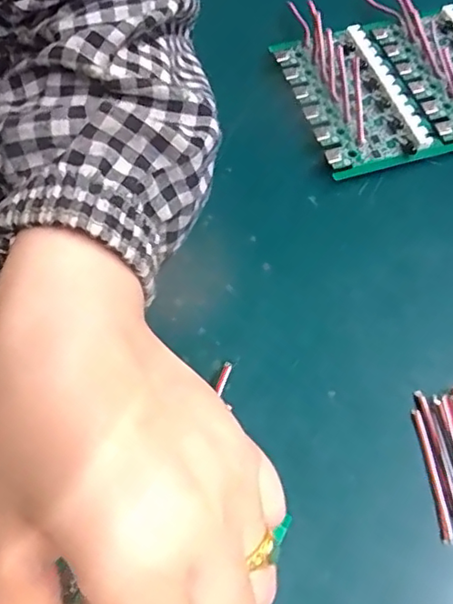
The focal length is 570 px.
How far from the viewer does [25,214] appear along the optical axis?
0.624 ft

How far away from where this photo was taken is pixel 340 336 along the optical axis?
26.4cm

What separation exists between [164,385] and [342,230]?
5.59 inches

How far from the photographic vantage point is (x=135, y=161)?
21.4 cm

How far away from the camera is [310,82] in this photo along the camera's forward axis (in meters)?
0.32

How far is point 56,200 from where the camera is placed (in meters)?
0.19

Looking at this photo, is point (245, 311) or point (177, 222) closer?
point (177, 222)

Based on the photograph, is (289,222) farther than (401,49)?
No

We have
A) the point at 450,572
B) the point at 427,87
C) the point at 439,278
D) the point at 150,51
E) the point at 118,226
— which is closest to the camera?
the point at 118,226

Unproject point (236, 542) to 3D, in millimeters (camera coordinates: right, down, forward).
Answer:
(3, 70, 176)

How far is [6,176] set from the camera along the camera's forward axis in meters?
0.21

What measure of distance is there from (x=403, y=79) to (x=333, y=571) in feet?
0.82

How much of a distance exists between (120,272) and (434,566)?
15.6 cm

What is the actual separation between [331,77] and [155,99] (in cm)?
13.2

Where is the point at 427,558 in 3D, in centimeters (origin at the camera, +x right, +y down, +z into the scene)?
(7.3, 9.3, 22.2)

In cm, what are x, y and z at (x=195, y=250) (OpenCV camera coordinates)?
(-1.6, -2.6, 28.1)

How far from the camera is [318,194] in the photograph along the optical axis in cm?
29.0

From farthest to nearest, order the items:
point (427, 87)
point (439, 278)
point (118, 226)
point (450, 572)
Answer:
point (427, 87) → point (439, 278) → point (450, 572) → point (118, 226)

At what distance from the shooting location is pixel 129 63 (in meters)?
0.24

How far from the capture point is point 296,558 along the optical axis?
0.22 m

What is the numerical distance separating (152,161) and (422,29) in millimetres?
210

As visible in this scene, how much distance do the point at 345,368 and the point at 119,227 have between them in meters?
0.12
